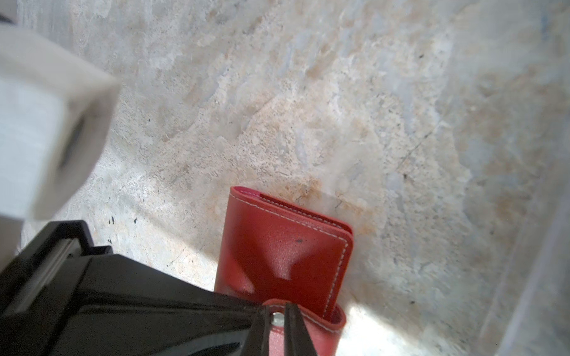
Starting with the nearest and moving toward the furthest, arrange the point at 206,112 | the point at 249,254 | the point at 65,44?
the point at 249,254 → the point at 206,112 → the point at 65,44

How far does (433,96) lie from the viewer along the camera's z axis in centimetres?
9.4

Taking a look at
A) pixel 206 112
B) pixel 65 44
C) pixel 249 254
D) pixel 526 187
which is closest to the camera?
pixel 526 187

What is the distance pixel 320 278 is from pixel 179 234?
129 mm

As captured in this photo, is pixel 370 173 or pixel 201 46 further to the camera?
pixel 201 46

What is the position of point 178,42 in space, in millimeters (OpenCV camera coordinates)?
(-83, -97, 169)

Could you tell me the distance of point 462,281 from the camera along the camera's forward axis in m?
0.09

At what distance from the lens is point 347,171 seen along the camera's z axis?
4.33 inches

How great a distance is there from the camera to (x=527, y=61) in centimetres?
8.2

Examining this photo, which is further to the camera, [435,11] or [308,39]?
[308,39]

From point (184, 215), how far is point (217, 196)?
0.133ft

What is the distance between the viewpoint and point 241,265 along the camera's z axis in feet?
0.38

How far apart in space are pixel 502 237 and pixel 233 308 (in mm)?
115

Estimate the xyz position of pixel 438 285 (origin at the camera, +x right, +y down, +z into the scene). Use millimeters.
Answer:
(67, 44, 92)

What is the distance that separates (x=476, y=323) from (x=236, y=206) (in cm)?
11.9

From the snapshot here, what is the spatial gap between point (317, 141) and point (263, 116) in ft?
0.13

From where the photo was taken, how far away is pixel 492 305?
0.08 meters

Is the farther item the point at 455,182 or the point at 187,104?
the point at 187,104

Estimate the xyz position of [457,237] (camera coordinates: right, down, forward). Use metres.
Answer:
(0.072, 0.024, 0.089)

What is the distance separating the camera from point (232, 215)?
12.0 cm

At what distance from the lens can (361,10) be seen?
0.353 feet

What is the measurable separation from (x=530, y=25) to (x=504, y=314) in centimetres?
9.9

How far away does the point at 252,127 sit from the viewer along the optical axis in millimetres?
138
